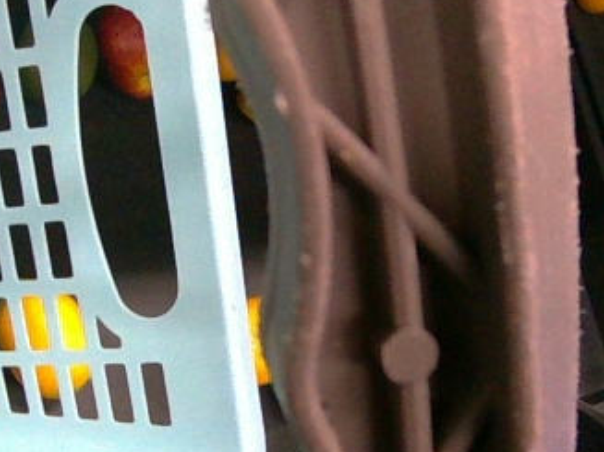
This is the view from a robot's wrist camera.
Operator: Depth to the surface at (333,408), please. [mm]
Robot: 70 millimeters
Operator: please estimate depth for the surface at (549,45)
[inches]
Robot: 2.8 inches
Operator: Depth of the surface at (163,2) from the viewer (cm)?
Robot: 23.1 centimeters
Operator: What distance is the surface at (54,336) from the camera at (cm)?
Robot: 28.3 centimeters
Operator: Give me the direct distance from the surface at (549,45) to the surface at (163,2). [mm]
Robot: 182 millimeters
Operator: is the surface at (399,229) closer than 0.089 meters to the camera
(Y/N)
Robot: Y
